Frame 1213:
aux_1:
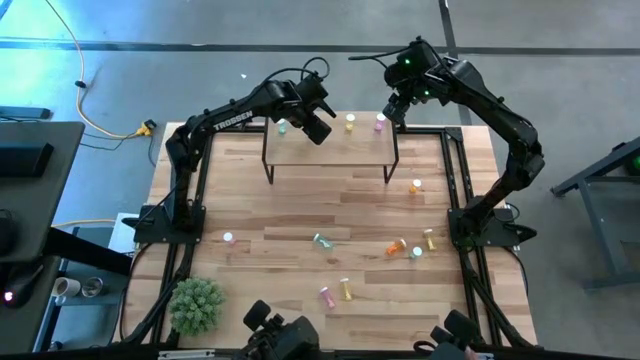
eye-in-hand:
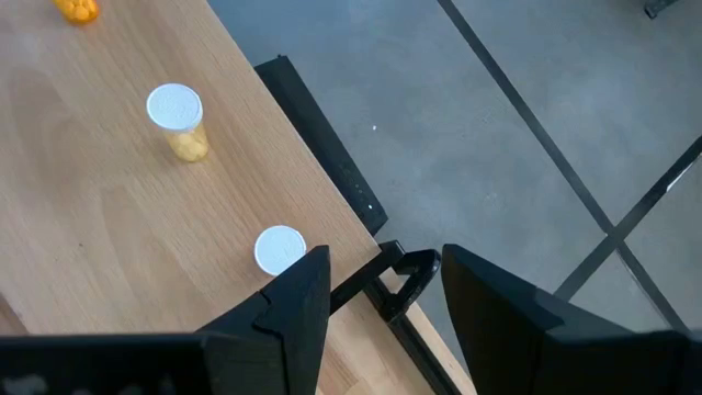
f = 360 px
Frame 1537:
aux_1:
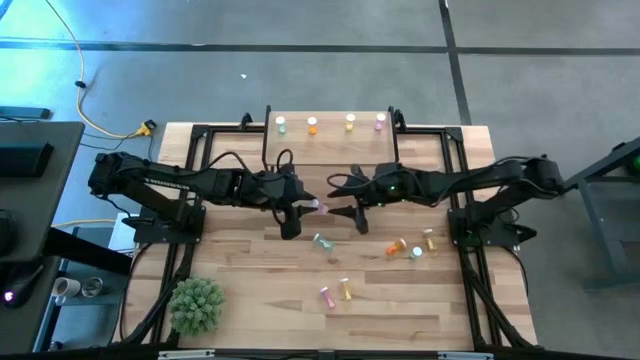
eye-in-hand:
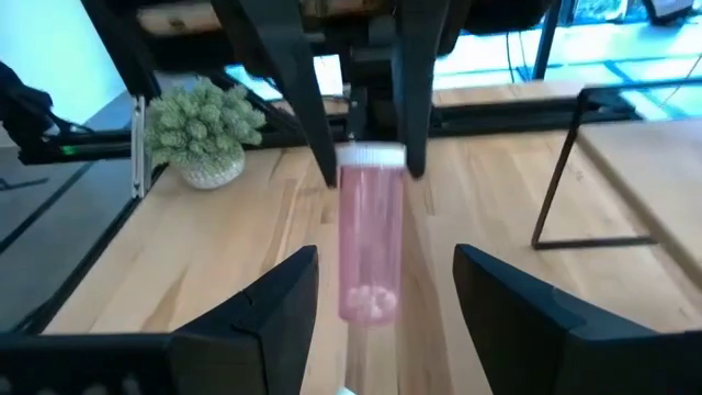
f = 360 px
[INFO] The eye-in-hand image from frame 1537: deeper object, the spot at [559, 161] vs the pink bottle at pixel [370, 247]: the spot at [559, 161]
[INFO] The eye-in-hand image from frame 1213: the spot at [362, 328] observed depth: 40 cm
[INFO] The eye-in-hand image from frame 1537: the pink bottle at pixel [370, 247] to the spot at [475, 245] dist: 30 cm
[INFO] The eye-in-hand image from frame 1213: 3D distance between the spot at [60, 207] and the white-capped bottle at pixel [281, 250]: 14 cm
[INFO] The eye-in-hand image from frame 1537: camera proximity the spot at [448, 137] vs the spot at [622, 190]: the spot at [622, 190]
